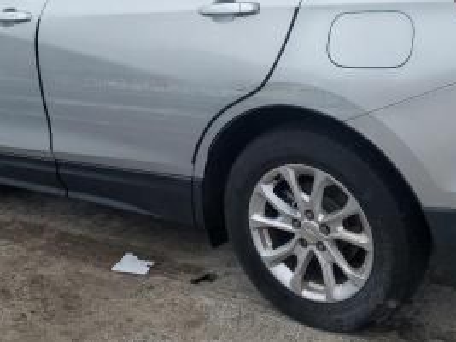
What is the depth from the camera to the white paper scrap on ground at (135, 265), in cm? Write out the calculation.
Edges: (113, 264), (150, 271)
Actual span across the view ≈ 16.3 cm
Span in pixels = √((150 - 113)² + (271 - 264)²) = 38 px
Focal length ≈ 880 px
Distance from the camera = focal length × actual span / span in pixels = 880 × 16.3 / 38 = 377.5 cm
